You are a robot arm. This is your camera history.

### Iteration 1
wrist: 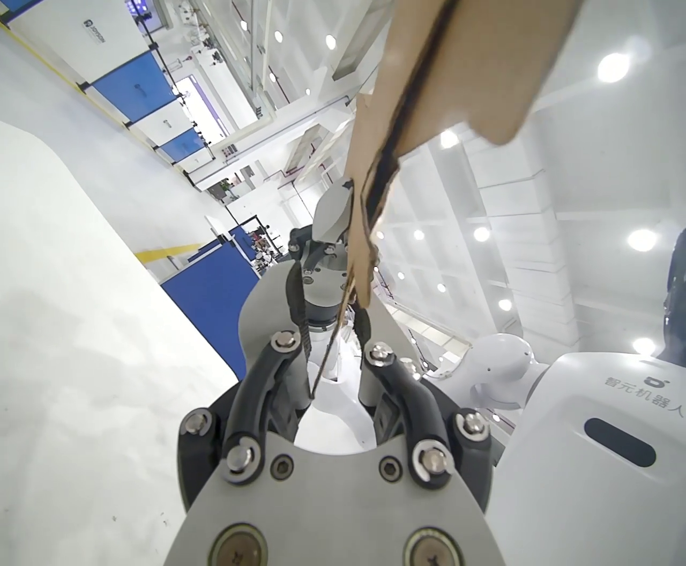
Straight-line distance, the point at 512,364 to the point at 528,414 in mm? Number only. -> 120
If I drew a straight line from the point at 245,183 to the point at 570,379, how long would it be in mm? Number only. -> 7239

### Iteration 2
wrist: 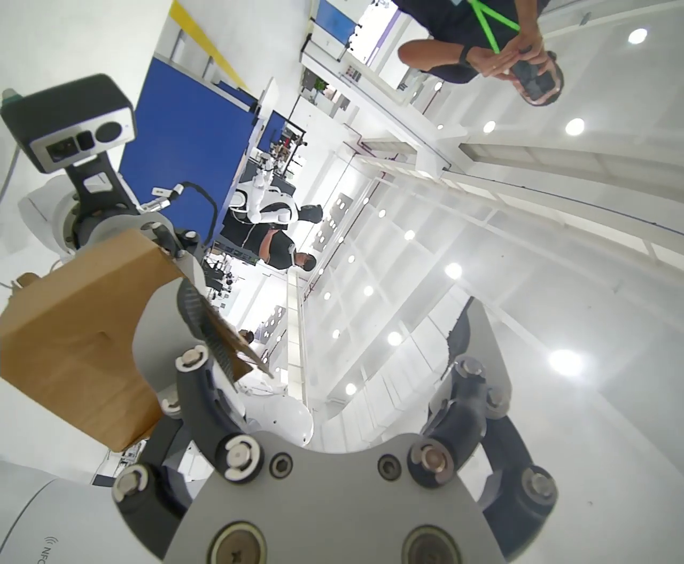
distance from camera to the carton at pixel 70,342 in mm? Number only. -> 101
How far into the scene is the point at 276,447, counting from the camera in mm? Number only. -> 61

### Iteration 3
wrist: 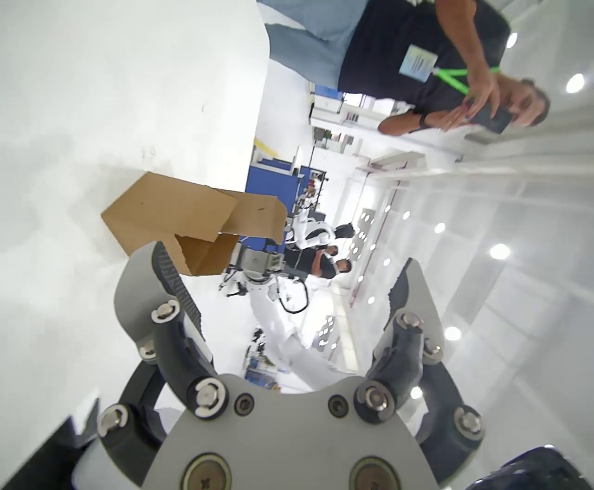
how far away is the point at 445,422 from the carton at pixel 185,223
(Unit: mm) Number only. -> 234
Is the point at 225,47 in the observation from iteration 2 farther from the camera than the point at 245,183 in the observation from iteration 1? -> nope

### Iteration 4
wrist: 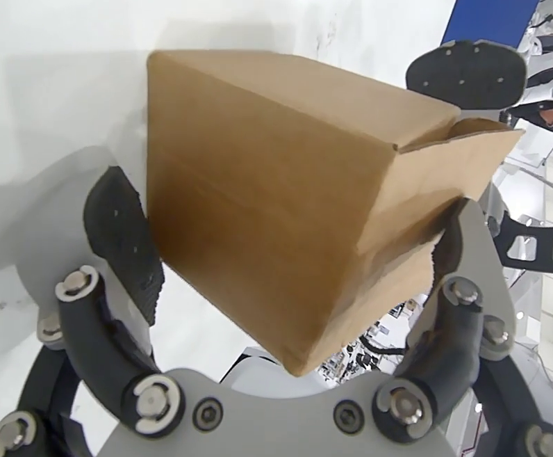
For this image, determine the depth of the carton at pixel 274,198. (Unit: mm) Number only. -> 89
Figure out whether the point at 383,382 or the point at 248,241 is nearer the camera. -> point at 383,382
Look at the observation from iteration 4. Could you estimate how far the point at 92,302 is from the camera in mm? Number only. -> 73
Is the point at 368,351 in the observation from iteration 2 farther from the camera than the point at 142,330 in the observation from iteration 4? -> yep

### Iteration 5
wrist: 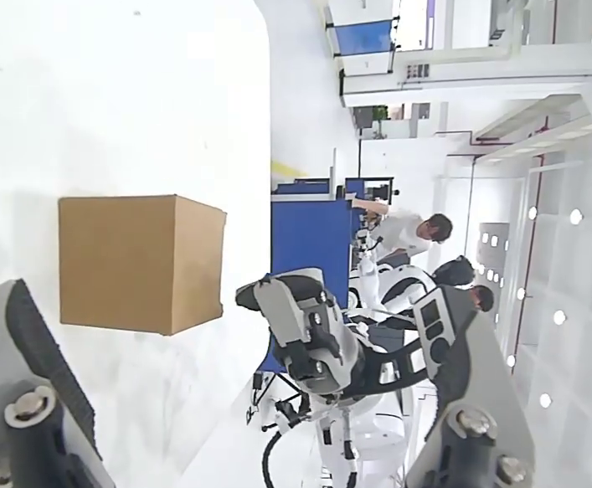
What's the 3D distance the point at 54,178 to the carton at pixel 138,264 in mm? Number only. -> 76
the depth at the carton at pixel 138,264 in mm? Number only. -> 229
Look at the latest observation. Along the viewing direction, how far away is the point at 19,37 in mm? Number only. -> 212
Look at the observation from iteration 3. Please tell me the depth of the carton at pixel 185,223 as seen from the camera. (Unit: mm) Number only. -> 222
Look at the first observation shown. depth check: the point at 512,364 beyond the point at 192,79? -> nope
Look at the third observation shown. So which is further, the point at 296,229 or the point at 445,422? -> point at 296,229
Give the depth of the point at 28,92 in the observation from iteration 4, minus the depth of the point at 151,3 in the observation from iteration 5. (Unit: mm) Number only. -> -279
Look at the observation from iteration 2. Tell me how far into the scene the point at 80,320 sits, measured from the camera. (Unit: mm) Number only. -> 102
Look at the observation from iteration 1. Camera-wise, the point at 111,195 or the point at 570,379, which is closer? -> point at 570,379
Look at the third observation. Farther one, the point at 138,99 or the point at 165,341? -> point at 138,99
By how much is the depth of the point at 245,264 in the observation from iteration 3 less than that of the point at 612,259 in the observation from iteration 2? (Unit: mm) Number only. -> 2724
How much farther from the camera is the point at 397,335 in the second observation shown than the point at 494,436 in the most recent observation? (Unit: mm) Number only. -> 5992
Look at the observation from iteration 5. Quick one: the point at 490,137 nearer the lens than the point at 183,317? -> nope
